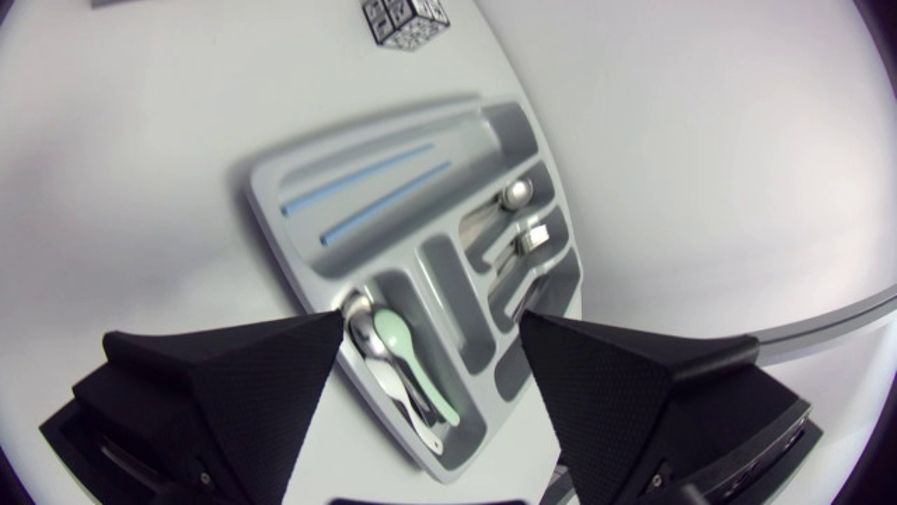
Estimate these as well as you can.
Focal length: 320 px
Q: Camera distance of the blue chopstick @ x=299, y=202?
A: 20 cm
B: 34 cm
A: A
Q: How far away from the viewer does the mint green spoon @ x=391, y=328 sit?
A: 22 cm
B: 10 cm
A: A
